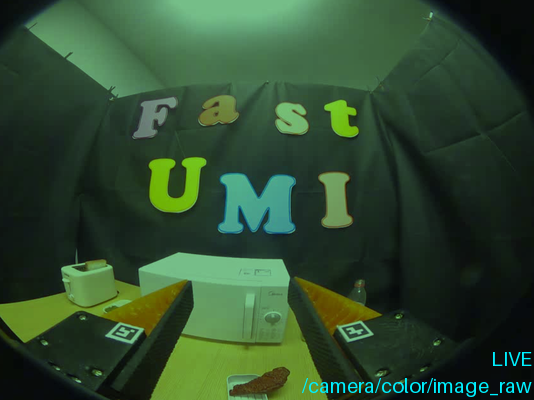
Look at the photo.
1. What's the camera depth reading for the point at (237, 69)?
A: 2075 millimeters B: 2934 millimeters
A: 2075 millimeters
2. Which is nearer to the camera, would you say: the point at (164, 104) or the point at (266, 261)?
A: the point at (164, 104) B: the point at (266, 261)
B: the point at (266, 261)
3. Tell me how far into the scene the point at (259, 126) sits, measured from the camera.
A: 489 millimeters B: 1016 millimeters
B: 1016 millimeters
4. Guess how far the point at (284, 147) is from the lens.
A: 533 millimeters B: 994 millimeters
B: 994 millimeters
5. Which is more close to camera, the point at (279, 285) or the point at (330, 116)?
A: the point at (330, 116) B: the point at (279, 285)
B: the point at (279, 285)
